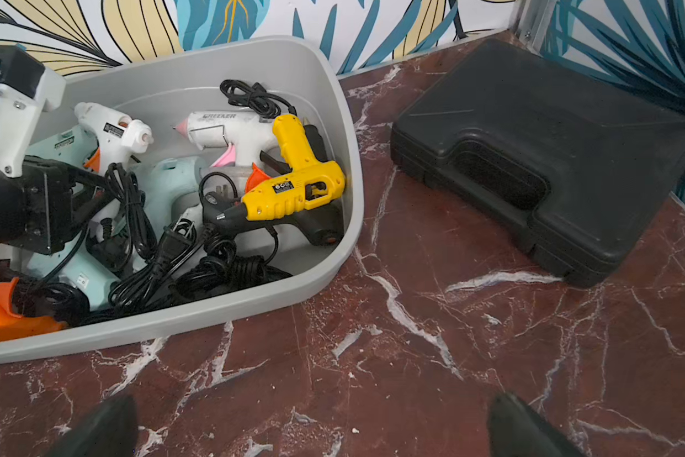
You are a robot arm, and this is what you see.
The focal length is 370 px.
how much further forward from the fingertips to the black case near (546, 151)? 274 millimeters
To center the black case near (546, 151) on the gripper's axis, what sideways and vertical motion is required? right by 222 millimeters / down by 29 millimeters
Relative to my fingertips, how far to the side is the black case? right by 222 millimeters
